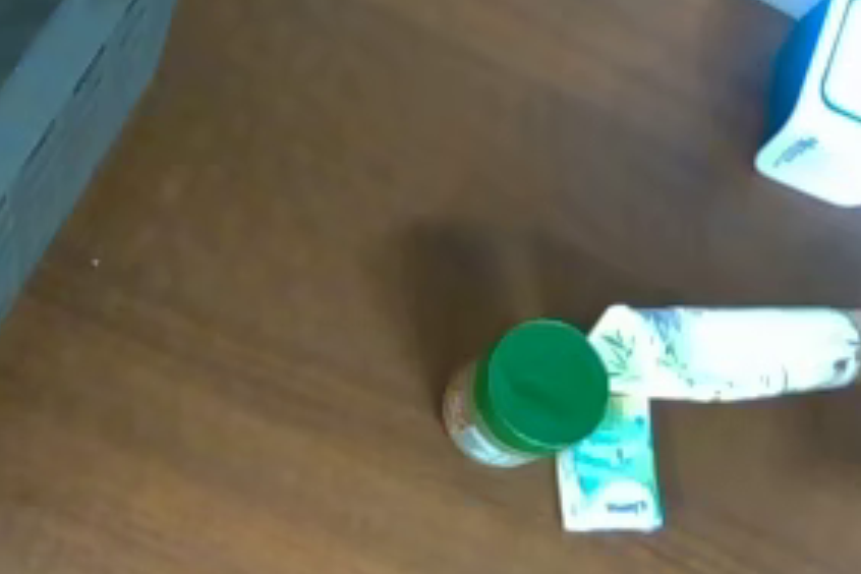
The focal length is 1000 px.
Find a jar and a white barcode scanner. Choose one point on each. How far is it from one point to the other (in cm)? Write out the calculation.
Jar: at (526, 395), depth: about 50.0 cm
White barcode scanner: at (853, 96), depth: about 63.8 cm
Gap across the image: about 28.7 cm
Depth gap = 63.8 - 50.0 = 13.8 cm
Total distance = sqrt(gap across the image^2 + depth gap^2) = sqrt(28.7^2 + 13.8^2) = 31.8 cm
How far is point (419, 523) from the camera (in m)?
0.547
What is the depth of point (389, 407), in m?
0.564
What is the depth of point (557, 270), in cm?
61.9
